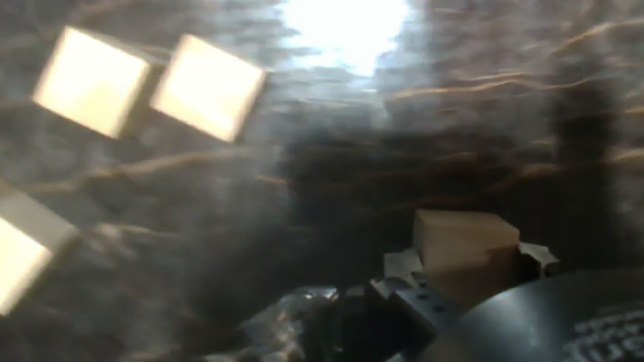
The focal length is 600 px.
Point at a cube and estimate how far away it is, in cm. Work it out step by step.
Position in the image: (210, 85)
Edges: (168, 69), (249, 109)
Apparent size = sqrt((249 - 168)^2 + (109 - 69)^2) = 90 px
True size ≈ 3.2 cm
Distance = focal length * true size / apparent size = 600 * 3.2 / 90 = 21.3 cm
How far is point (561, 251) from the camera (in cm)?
25.8
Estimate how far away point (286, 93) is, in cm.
24.5
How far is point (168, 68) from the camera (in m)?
0.242
